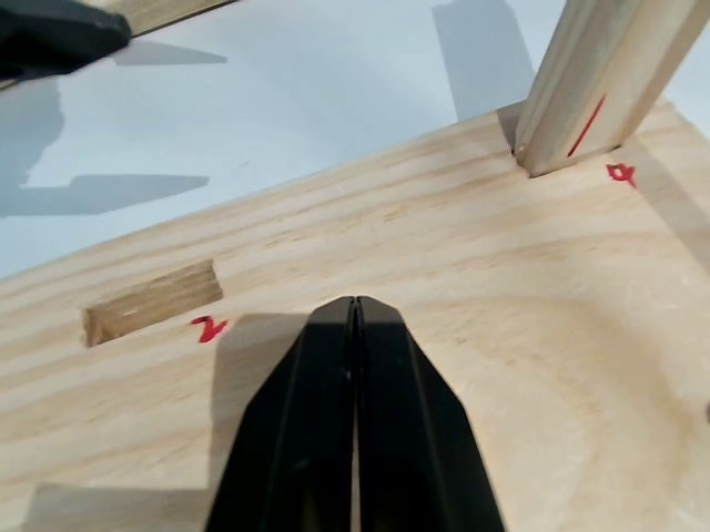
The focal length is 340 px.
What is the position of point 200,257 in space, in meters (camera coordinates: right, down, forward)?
(-0.055, -0.010, 0.121)

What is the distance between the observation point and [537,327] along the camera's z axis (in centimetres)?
10.0

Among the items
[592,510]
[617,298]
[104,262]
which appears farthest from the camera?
[104,262]

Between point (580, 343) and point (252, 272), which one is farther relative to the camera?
point (252, 272)

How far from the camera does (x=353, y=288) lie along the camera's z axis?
4.42 inches

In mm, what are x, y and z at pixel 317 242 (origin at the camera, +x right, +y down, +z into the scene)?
(-13, -16, 120)

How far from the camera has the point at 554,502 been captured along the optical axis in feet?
0.268

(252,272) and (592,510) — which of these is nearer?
(592,510)

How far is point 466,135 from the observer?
131 mm

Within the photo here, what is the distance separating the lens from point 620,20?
80 millimetres

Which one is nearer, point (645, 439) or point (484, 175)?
point (645, 439)

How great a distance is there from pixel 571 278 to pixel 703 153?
7.3 centimetres

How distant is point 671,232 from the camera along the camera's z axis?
0.355 feet

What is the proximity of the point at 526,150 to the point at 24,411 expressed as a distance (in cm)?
18.6

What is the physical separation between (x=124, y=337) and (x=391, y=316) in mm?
89

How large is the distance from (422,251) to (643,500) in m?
0.087

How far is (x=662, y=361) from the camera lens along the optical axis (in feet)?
0.307

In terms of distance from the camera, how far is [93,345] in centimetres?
11.5

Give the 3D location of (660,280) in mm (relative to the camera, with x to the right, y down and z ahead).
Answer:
(93, -2, 103)

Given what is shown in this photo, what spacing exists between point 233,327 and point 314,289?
29mm

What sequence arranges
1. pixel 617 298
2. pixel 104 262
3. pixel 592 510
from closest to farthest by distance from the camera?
pixel 592 510
pixel 617 298
pixel 104 262

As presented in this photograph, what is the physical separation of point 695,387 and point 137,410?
0.521 ft

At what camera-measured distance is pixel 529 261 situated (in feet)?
0.357
